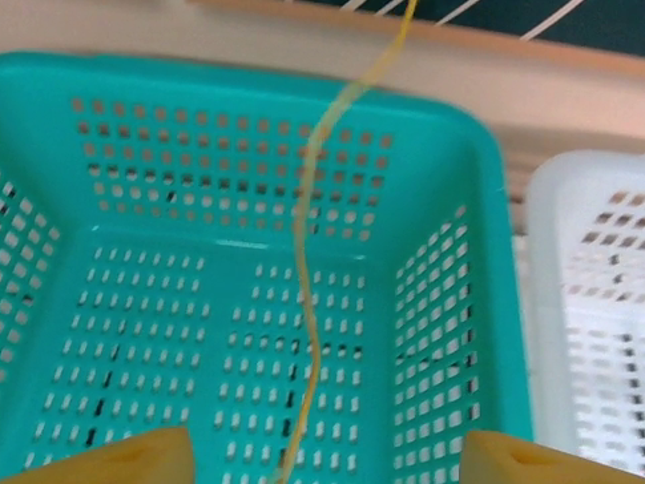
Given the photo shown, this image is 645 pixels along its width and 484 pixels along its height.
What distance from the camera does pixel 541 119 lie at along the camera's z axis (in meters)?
0.327

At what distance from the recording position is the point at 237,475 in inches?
10.18

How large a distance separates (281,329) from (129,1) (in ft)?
0.668

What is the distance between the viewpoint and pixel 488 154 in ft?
0.822

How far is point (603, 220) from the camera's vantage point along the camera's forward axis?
0.907 feet

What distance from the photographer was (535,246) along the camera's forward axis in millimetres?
226

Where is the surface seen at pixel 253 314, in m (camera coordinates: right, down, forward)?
(-0.040, 0.042, 0.305)

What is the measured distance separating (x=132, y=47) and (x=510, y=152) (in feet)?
0.818

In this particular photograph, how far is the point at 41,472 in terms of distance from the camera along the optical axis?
0.072 m

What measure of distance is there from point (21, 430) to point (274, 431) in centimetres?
12.8

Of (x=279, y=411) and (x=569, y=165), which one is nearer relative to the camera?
(x=569, y=165)

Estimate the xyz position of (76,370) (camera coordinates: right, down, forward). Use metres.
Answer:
(-0.133, 0.069, 0.279)

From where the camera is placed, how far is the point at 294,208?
0.309 metres

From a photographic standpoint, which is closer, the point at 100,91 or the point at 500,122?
the point at 100,91

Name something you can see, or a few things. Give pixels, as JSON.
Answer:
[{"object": "single yellow cable", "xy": [314, 354]}]

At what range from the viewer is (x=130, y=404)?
0.271 m

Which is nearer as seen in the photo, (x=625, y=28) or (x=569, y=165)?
(x=569, y=165)

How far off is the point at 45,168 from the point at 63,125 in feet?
0.090
